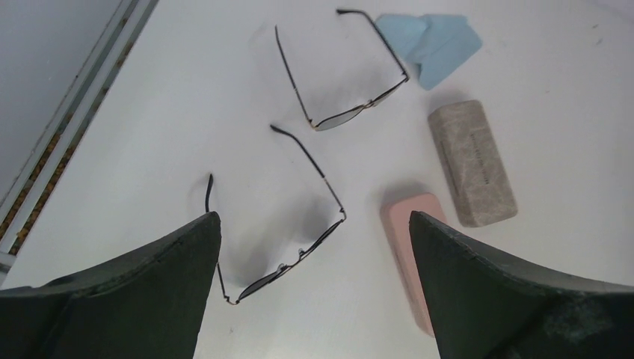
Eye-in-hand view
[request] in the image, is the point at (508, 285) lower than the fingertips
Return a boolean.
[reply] True.
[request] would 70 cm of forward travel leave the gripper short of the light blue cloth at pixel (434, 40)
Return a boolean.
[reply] False
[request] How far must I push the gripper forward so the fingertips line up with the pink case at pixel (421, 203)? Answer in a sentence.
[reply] Ignoring sideways offset, the pink case at pixel (421, 203) is ahead of the fingertips along the approach axis by 14.2 cm.
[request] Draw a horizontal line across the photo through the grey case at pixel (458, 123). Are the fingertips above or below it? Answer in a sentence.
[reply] The fingertips appear below the grey case at pixel (458, 123) in the photo.
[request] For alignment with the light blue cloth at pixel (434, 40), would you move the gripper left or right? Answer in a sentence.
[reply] The side of the gripper that the light blue cloth at pixel (434, 40) is on is the right.
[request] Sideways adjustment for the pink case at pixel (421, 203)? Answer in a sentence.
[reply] The TCP must translate sideways to align with the pink case at pixel (421, 203), by 12.4 cm to the right.
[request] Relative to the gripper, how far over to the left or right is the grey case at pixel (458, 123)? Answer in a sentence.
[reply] The side offset from the fingertips to the grey case at pixel (458, 123) works out to 18.0 cm to the right.
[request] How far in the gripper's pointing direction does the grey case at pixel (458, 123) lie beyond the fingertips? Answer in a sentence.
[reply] Moving straight along its axis, the tool tip reaches the level of the grey case at pixel (458, 123) after 23.5 cm.
